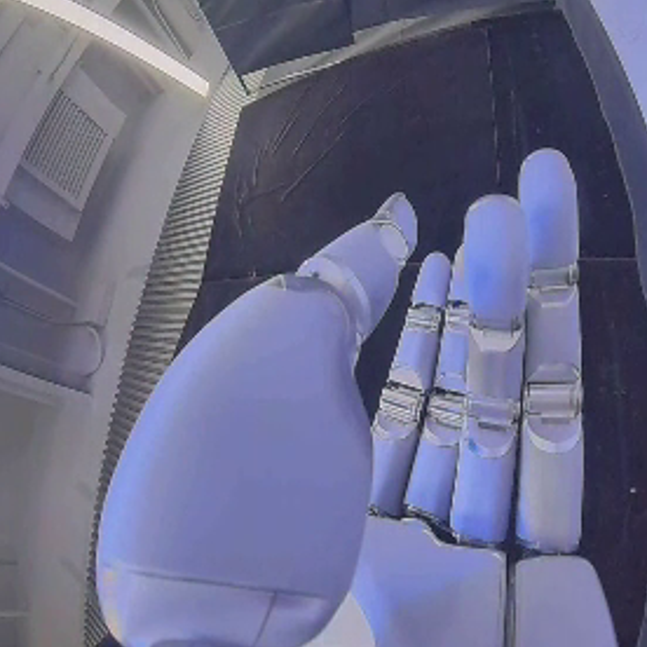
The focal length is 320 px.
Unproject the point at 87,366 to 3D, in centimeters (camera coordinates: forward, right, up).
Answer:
(152.7, -132.8, -18.9)

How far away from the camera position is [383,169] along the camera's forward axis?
0.911m

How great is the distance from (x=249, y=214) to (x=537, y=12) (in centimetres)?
121.8

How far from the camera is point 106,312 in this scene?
1.581 metres

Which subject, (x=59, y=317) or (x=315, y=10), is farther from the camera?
(x=59, y=317)

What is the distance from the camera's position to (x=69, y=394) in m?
1.499

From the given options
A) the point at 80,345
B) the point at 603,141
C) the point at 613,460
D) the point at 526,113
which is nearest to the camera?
the point at 613,460

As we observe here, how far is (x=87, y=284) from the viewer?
1.688 m

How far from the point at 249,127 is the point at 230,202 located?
14.13 inches

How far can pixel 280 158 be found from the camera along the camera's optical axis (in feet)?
3.933

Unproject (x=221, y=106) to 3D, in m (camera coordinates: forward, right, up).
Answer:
(1.682, -0.606, 1.020)

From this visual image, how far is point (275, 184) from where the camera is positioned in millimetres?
1167

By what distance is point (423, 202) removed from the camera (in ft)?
2.661

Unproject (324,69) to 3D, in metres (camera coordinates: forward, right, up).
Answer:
(1.228, -0.003, 0.881)

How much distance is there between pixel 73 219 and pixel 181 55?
56.29 inches

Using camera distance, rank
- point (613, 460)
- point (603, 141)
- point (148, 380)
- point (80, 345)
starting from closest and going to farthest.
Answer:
point (613, 460)
point (603, 141)
point (148, 380)
point (80, 345)

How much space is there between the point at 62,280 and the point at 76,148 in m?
0.685

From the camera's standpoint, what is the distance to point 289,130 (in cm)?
122.6

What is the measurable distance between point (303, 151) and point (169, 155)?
1.196 metres

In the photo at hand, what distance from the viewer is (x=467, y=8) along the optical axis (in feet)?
2.884

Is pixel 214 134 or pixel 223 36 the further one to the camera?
pixel 214 134

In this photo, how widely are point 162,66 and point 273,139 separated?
42.05 inches

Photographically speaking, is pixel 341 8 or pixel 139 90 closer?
pixel 341 8
